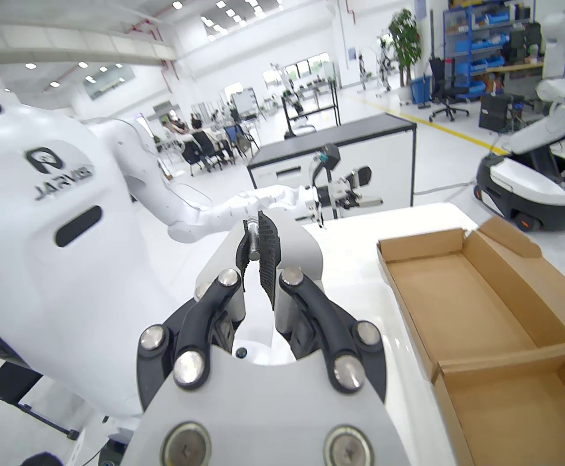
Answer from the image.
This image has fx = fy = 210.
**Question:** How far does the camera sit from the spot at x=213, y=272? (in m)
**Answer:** 0.092 meters

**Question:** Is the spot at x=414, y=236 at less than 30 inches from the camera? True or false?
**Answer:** true

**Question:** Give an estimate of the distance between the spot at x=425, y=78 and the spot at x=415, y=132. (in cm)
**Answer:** 447.8 centimeters

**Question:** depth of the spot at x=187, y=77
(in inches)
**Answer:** 232.5 inches

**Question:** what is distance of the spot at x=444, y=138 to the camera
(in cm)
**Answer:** 274.8 centimeters

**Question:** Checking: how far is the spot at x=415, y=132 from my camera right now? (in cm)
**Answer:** 83.0 centimeters

